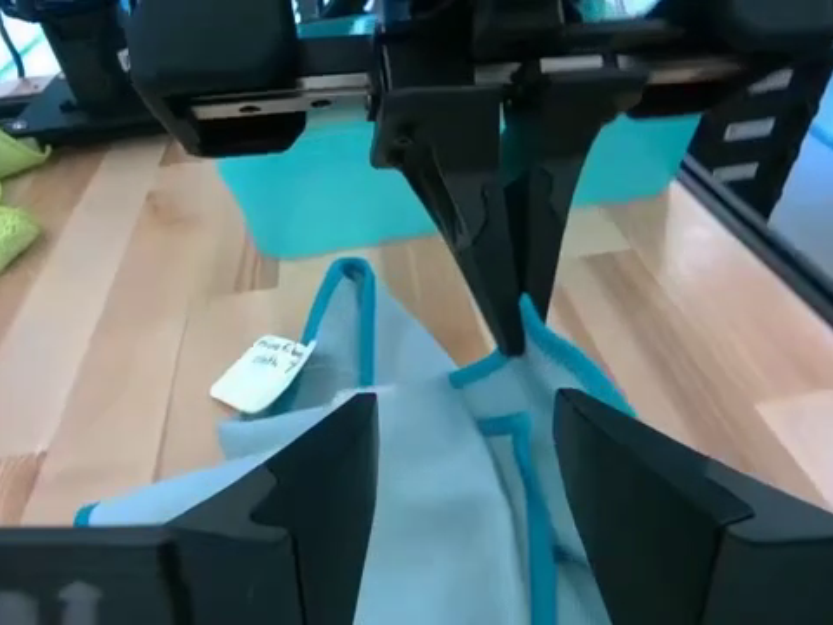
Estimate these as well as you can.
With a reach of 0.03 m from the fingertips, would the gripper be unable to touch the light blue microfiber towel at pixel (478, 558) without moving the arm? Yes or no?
yes
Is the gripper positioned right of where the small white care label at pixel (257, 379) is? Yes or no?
yes
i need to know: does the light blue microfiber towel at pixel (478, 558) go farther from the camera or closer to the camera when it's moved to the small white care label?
farther
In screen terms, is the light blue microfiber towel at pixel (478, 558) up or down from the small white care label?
down
